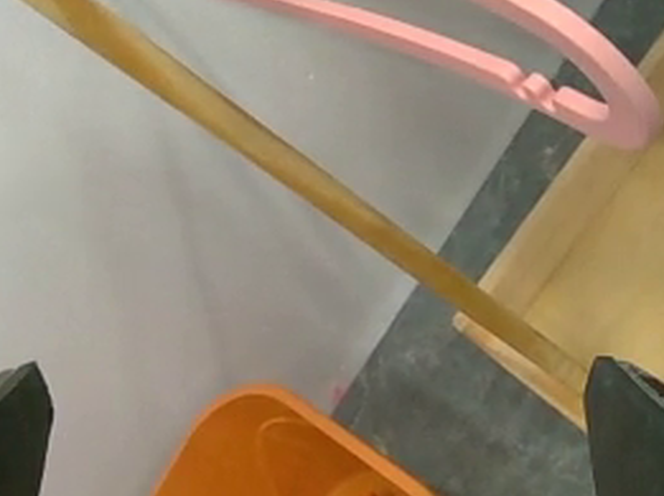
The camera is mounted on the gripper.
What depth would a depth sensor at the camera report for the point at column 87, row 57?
about 26.0 inches

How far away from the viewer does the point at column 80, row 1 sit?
about 14.8 inches

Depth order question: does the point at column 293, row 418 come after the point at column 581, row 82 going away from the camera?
no

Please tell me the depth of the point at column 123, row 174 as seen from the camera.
about 27.7 inches

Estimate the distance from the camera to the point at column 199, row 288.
about 30.4 inches

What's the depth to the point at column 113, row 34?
about 15.2 inches

